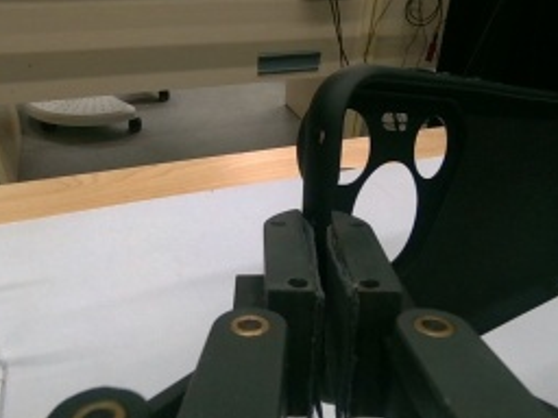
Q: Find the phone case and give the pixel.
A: (500, 214)
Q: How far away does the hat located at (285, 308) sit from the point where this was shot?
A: I can't see the hat here.
